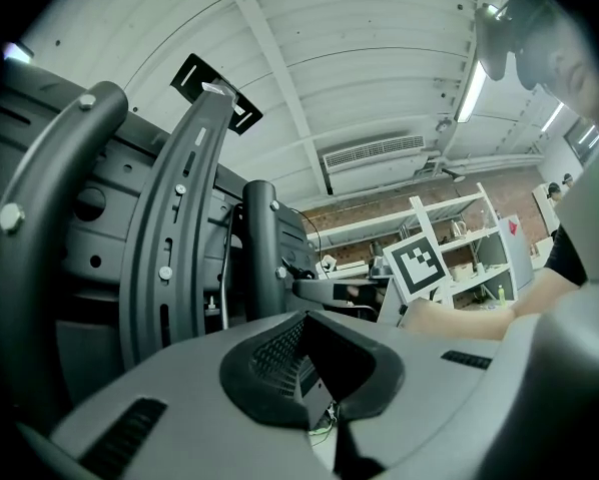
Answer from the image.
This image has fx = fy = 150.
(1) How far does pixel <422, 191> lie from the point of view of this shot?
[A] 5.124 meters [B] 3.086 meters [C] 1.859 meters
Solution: C
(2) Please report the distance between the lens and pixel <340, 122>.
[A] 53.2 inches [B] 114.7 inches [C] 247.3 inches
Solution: A
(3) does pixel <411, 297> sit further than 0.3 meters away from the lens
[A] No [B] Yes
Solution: A
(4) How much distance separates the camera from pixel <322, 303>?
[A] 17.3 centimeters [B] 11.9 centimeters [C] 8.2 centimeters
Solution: A
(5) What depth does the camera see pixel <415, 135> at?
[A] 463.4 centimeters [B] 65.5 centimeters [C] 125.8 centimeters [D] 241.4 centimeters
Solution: C
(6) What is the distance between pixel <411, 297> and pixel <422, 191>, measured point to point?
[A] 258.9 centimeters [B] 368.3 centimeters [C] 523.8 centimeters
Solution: A
